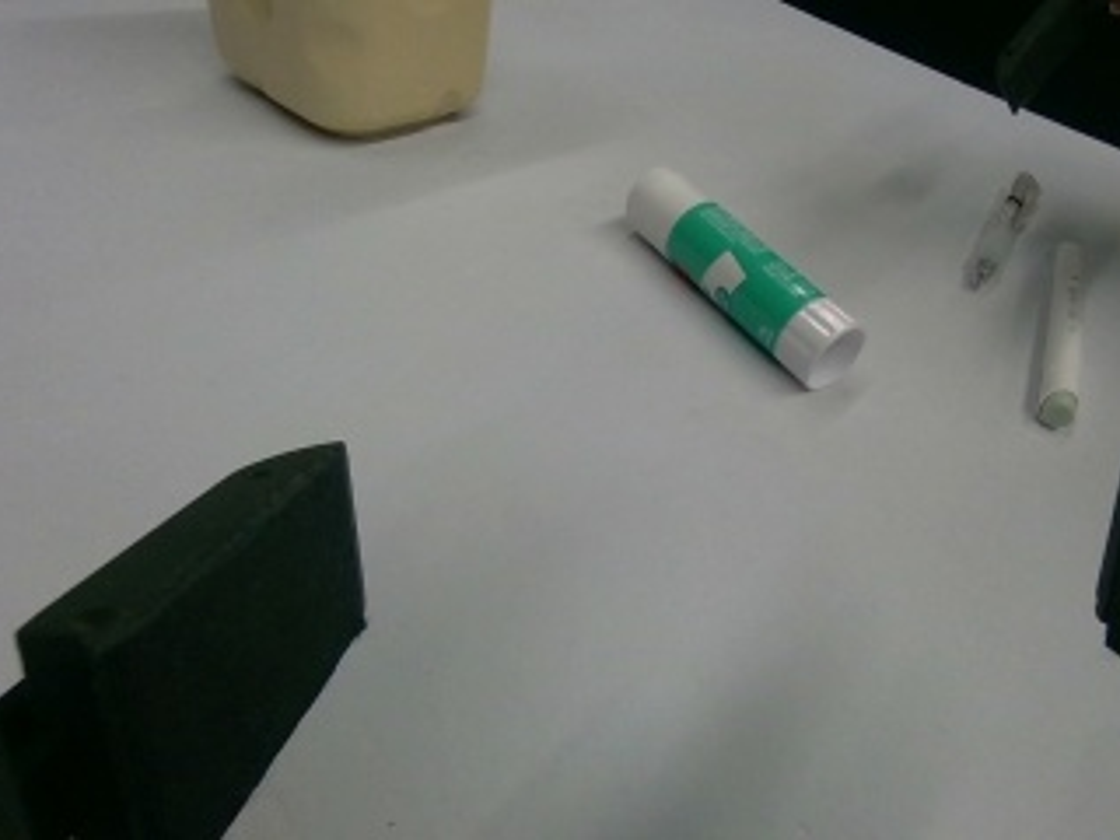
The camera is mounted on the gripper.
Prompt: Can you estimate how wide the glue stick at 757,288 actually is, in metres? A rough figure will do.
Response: To fit around the glue stick at 757,288, the fingers should spread 0.02 m.

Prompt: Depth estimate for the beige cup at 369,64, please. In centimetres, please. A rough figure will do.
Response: From the lens, the beige cup at 369,64 is about 26 cm away.

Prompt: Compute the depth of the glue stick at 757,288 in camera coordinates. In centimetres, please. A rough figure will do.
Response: From where the picture was taken, the glue stick at 757,288 is about 24 cm away.

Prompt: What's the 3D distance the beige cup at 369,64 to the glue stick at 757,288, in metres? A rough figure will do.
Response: Measured in 3D, the distance from the beige cup at 369,64 to the glue stick at 757,288 is 0.16 m.

